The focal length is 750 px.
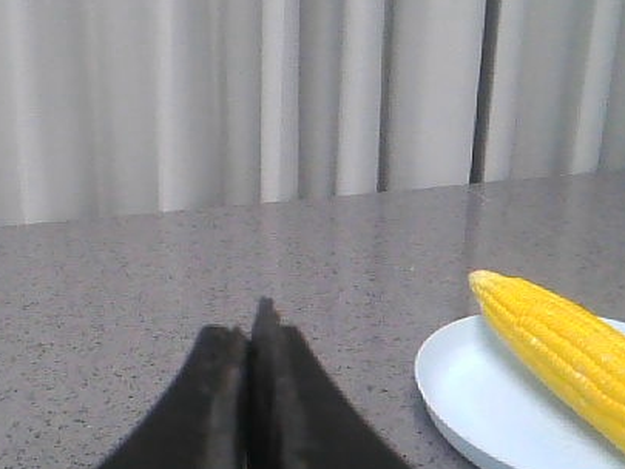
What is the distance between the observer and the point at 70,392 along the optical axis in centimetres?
45.0

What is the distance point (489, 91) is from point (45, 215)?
496 mm

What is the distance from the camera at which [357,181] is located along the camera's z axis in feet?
2.714

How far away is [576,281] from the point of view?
624mm

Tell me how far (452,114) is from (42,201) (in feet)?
1.457

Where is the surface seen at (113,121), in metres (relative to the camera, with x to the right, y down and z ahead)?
(-0.197, -0.112, 0.735)

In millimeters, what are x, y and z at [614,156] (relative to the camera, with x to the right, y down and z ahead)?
(365, -95, 953)

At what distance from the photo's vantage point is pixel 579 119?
90.5 centimetres

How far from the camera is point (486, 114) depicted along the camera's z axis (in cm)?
86.6

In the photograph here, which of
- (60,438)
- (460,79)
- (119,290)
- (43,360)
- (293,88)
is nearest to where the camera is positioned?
(60,438)

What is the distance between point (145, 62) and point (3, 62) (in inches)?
5.16

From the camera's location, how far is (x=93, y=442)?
407mm

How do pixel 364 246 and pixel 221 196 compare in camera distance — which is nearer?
pixel 364 246

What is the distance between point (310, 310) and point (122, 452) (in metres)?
0.484

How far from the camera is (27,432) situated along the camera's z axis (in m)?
0.413

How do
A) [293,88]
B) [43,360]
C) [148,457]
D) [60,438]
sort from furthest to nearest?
[293,88]
[43,360]
[60,438]
[148,457]

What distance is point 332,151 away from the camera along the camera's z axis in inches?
32.47

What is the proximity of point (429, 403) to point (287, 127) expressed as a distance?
1.375ft

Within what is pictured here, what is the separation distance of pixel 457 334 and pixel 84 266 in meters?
0.316

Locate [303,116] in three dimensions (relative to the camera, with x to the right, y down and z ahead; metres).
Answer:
(-0.010, -0.124, 0.793)

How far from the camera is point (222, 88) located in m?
0.766

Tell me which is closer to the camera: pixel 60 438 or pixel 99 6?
pixel 60 438

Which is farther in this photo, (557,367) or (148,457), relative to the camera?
(557,367)
